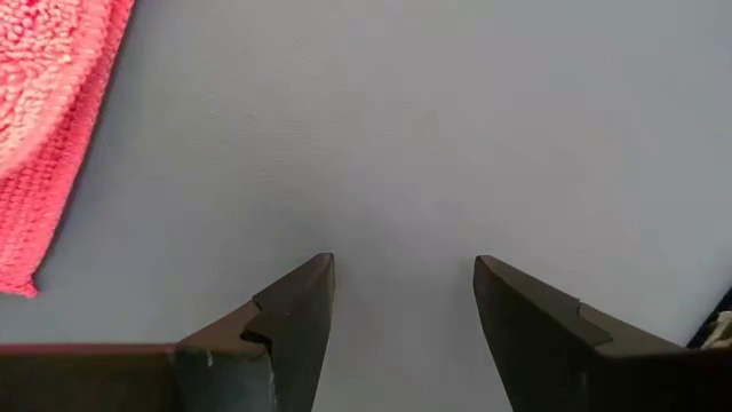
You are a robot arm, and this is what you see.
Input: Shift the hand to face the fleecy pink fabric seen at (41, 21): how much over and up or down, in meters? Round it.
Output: 0.08 left; 0.07 up
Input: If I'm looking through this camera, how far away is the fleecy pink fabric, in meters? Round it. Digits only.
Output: 0.08
